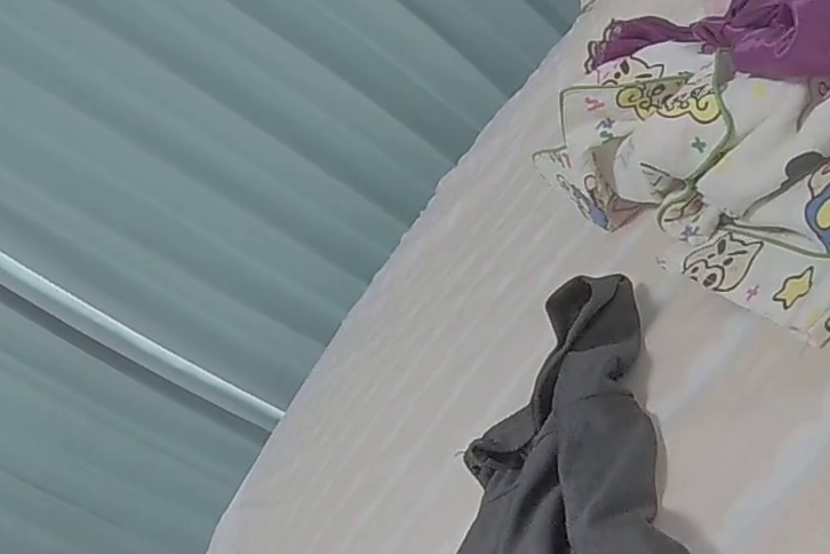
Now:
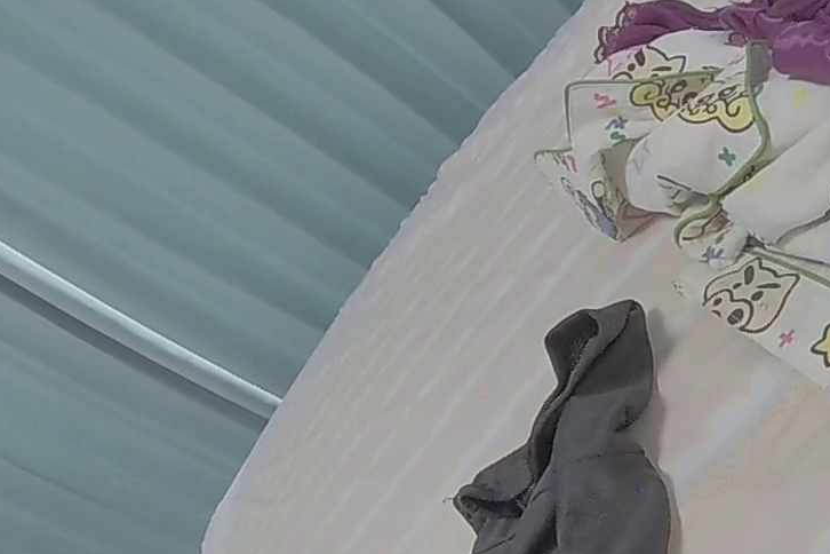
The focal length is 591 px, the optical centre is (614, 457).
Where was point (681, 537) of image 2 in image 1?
[667, 461]
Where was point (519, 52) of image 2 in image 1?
[512, 72]
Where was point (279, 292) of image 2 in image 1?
[281, 307]
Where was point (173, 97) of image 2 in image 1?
[179, 118]
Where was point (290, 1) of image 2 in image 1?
[292, 25]
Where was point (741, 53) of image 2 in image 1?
[710, 59]
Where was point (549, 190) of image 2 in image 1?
[546, 189]
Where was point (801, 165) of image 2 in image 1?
[760, 147]
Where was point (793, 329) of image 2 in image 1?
[758, 284]
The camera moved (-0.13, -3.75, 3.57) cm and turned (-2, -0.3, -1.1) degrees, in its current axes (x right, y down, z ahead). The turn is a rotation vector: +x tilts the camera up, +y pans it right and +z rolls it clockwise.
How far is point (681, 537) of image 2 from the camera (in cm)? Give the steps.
Same point in image 1: (667, 461)
Lens distortion: small
Corrected for the turn = (667, 461) rotated by (2, 0.3, 1.1) degrees = (670, 441)
Parallax in y = 441 - 537 = -96 px
Pixels from centre = 441 - 457 = -16 px
Depth = (focal length * move down - pixels from centre * move ahead) / parallax = (591 * (-3.75) - (-16) * 3.57) / (-96) = (-2216.25 - (-57.12)) / (-96) = -2159.13 / (-96) = 22.5 cm
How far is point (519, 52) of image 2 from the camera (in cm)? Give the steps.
Same point in image 1: (512, 72)
Lens distortion: too large to triangulate
Depth by eye: about 123.1 cm
